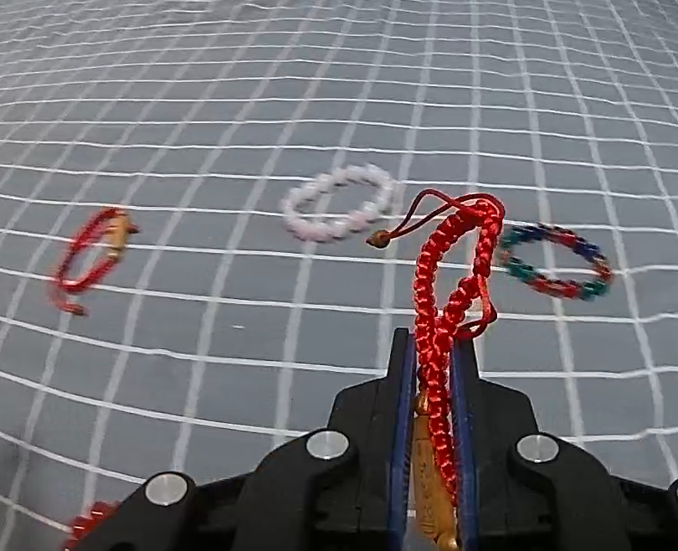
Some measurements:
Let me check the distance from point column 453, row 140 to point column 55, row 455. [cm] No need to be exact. I get 35 cm.
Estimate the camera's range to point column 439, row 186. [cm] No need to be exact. Roughly 35 cm.
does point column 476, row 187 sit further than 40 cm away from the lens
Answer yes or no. no
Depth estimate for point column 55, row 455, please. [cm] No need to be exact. Roughly 24 cm.
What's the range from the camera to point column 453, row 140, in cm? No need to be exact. Roughly 39 cm.
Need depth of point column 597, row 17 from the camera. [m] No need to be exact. Roughly 0.55 m from the viewpoint.
